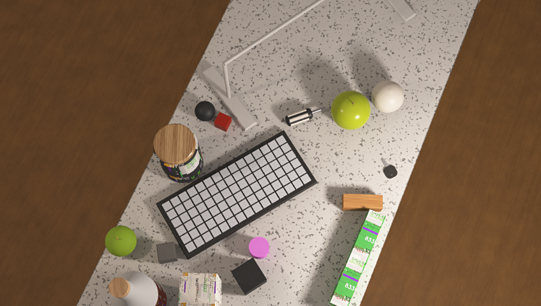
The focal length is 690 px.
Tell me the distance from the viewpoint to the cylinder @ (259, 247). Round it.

1.3 metres

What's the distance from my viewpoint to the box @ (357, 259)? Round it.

1.3 metres

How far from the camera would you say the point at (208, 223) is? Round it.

1.4 metres

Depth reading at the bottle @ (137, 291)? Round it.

1.1 metres

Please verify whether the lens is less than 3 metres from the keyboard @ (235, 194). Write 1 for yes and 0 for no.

1

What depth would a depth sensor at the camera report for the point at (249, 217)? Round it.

1.4 metres

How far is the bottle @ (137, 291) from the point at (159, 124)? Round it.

1.1 metres

